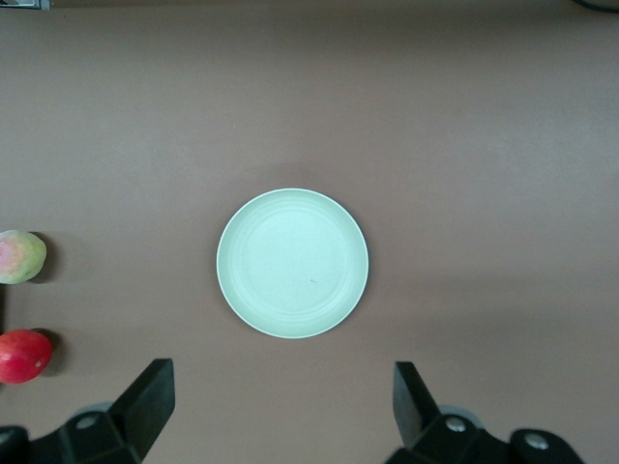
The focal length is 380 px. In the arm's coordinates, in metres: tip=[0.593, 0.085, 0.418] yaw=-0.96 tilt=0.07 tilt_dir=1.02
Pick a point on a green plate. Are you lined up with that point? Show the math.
Green plate: pixel (293, 265)
Where the gripper would land: (309, 258)
Offset right in the picture ≈ -0.025 m
Offset up in the picture ≈ -0.010 m
Picture right, in the arm's axes = (cos(yaw), sin(yaw)) = (cos(-0.96), sin(-0.96)) = (0.574, -0.819)
Picture up, in the arm's axes = (-sin(yaw), cos(yaw)) = (0.819, 0.574)
Move = offset right × picture right + offset up × picture up = -0.025 × (0.574, -0.819) + (-0.010) × (0.819, 0.574) = (-0.023, 0.015) m
New position = tip + move = (0.593, 0.085) + (-0.023, 0.015) = (0.570, 0.100) m
Distance to move = √((-0.023)² + 0.015²) = 0.027 m
Lined up (within 0.02 m)? 0.027 ≥ 0.02, so no
